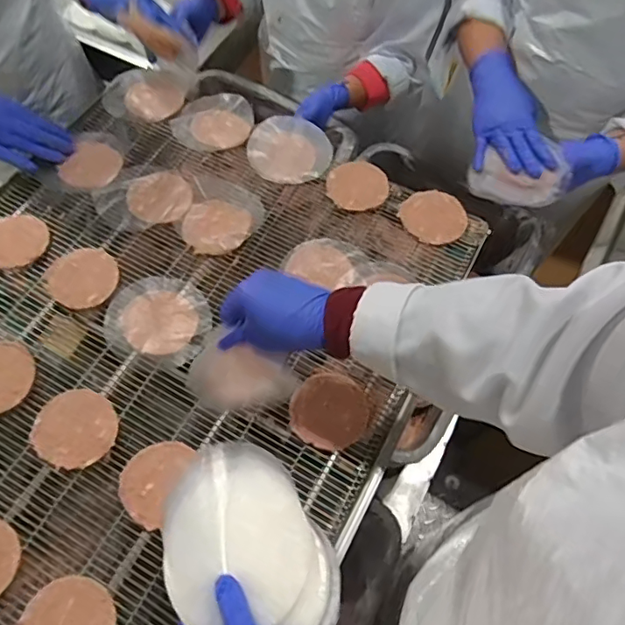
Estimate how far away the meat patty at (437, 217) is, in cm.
72.3
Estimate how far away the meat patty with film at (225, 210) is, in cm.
71.6
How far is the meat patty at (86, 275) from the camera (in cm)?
67.0
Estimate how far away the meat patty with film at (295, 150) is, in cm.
77.9
